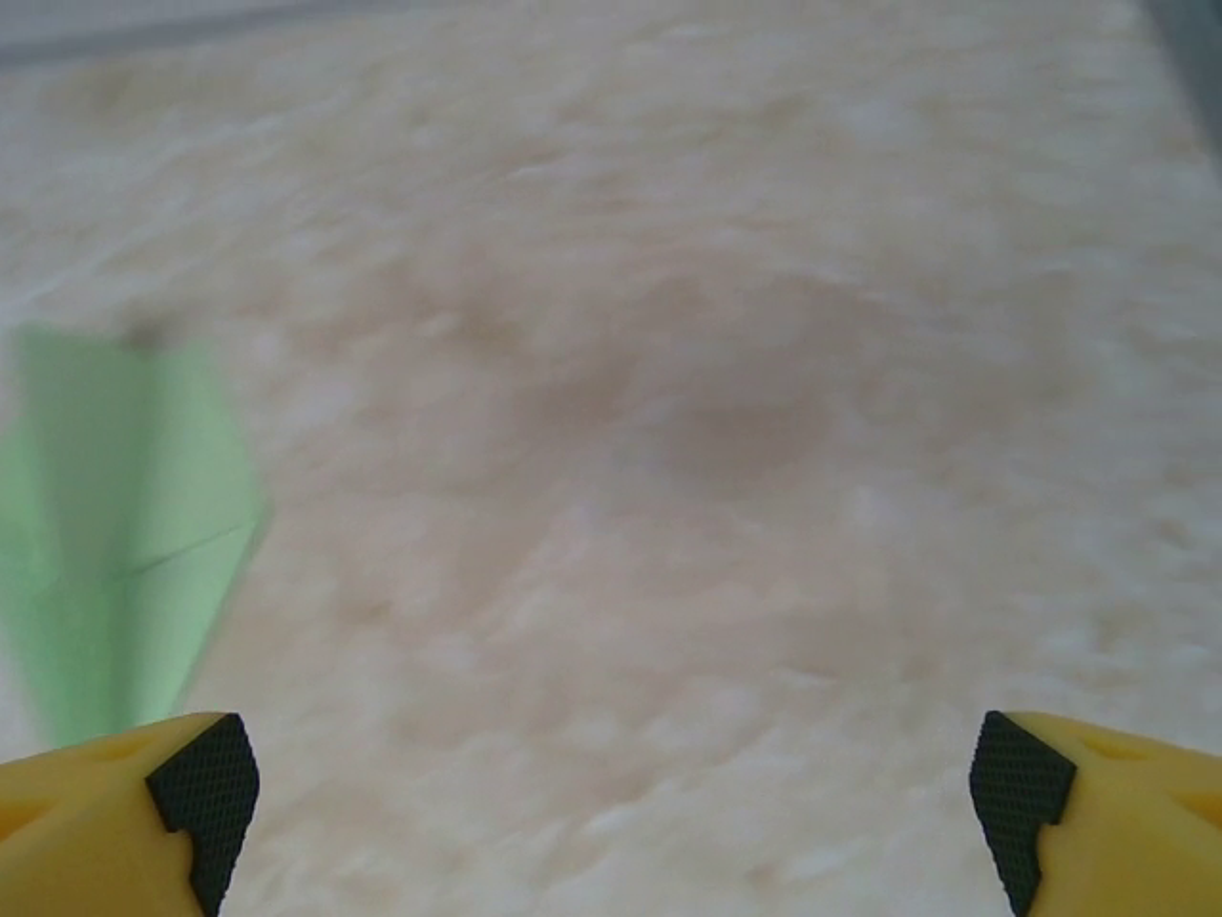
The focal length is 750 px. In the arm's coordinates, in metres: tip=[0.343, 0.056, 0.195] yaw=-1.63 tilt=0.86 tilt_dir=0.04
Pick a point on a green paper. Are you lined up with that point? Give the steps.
Green paper: at (134, 511)
Spot straight below the gripper: (670, 775)
Offset right in the picture ≈ -0.226 m
Offset up in the picture ≈ 0.106 m
Picture right, in the arm's axes = (cos(yaw), sin(yaw)) = (cos(-1.63), sin(-1.63)) = (-0.059, -0.998)
Picture up, in the arm's axes = (-sin(yaw), cos(yaw)) = (0.998, -0.059)
Move = offset right · picture right + offset up · picture up = -0.226 · (-0.059, -0.998) + 0.106 · (0.998, -0.059) = (0.119, 0.219) m
Goal = tip + move = (0.343, 0.056) + (0.119, 0.219) = (0.462, 0.275) m
Length of the move = √(0.119² + 0.219²) = 0.249 m
Lined up (within 0.02 m)? 0.249 ≥ 0.02, so no
